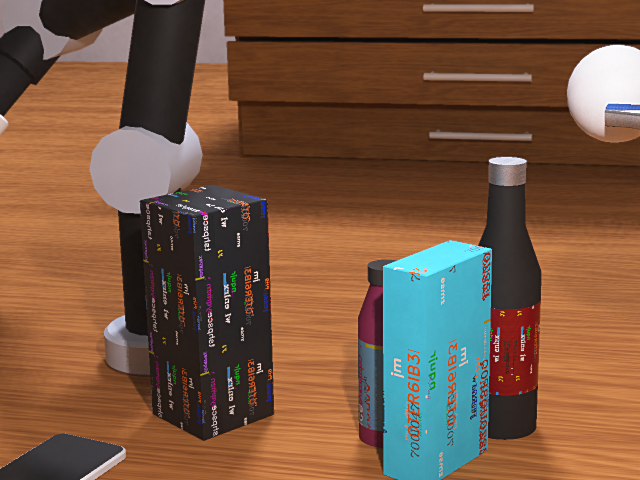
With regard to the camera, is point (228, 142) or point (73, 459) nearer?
point (73, 459)

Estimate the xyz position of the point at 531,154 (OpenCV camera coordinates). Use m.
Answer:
(0.347, -0.140, 1.987)

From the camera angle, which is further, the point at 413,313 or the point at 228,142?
the point at 228,142

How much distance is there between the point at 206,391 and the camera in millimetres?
1010

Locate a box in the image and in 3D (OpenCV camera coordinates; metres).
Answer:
(208, 309), at (-0.091, 0.057, 0.994)

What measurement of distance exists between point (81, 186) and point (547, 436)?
3.608 feet

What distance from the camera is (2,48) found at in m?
1.287

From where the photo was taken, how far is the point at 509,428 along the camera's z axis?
1.009 meters

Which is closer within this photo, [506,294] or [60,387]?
[506,294]

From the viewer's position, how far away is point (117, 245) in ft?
5.234

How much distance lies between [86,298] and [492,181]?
1.937 ft

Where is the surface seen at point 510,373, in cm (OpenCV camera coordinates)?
(15.6, 11.0, 99.5)

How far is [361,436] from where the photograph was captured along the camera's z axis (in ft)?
3.323

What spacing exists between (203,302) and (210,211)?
0.075 meters

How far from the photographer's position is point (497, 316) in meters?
0.983

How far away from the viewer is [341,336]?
4.113ft

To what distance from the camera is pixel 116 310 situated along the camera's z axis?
1.345 m

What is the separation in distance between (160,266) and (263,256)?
87 millimetres
